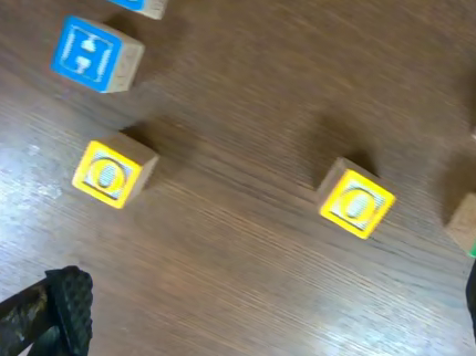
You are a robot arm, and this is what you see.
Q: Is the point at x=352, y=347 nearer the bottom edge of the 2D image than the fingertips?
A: Yes.
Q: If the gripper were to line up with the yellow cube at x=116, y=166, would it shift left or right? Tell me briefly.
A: That's left.
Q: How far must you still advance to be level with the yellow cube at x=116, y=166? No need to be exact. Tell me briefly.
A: Around 103 millimetres forward.
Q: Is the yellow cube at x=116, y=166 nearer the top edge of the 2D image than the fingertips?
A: Yes.
